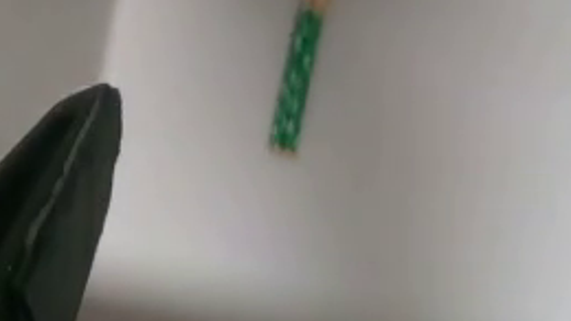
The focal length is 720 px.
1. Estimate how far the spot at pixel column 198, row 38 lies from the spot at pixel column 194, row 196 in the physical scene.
3.1 inches
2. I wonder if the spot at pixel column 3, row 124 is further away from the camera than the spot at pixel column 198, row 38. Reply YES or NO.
NO
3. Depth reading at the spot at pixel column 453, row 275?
14.1 inches
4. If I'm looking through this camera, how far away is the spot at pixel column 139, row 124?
14.3 inches
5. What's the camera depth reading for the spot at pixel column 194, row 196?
14.4 inches
